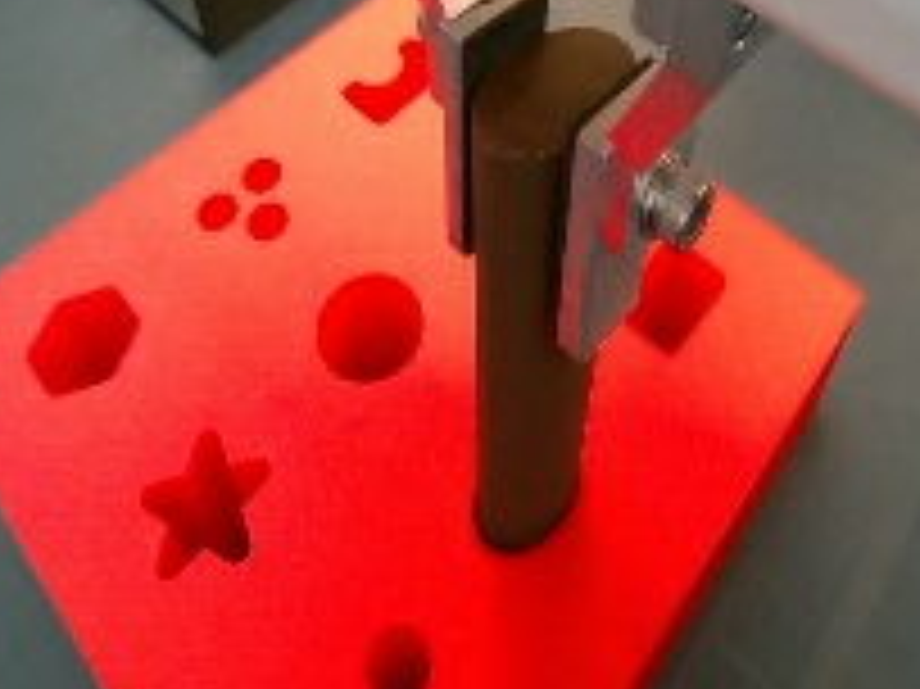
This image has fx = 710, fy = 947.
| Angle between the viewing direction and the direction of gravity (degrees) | 41° |
